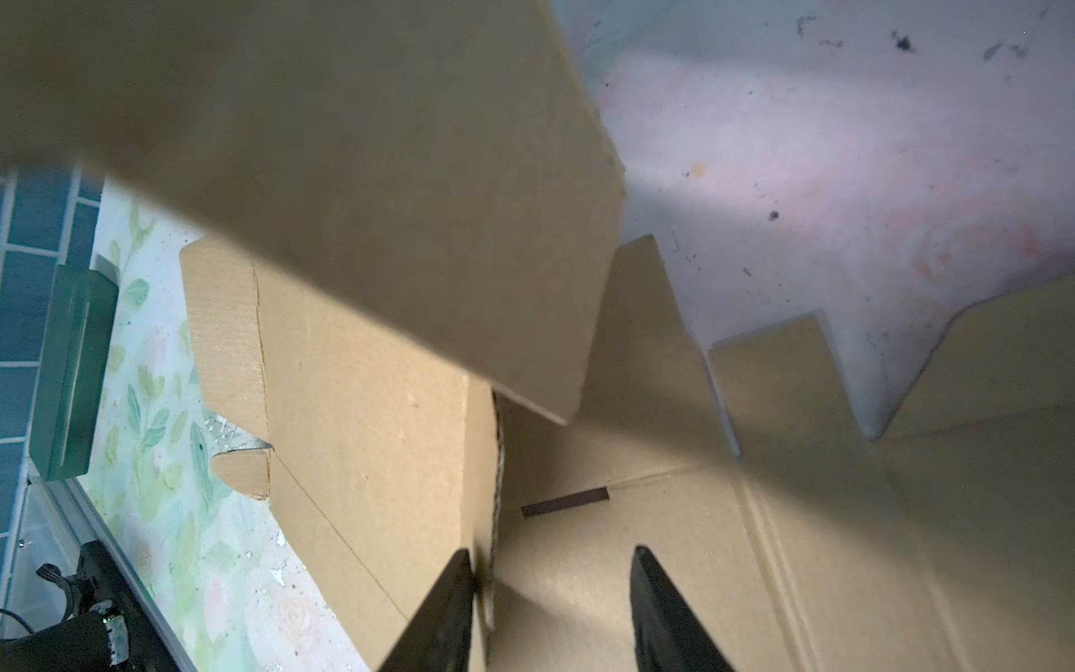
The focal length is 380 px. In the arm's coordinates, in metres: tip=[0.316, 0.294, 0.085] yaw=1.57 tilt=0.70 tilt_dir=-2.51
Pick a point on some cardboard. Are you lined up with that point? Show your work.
Cardboard: pixel (841, 551)
Where the gripper would land if lowered straight down: (615, 497)
Offset right in the image ≈ 0.075 m
Offset up in the image ≈ -0.009 m
Image right, in the arm's axes = (cos(yaw), sin(yaw)) = (cos(1.57), sin(1.57)) = (0.001, 1.000)
Image up, in the arm's axes = (-sin(yaw), cos(yaw)) = (-1.000, 0.001)
Move = offset right * image right + offset up * image up = 0.075 * (0.001, 1.000) + (-0.009) * (-1.000, 0.001) = (0.009, 0.075) m
Target = tip + move = (0.316, 0.294) + (0.009, 0.075) = (0.325, 0.369) m
Distance to move = sqrt(0.009^2 + 0.075^2) = 0.076 m
Lined up (within 0.02 m)? 0.076 >= 0.02, so no
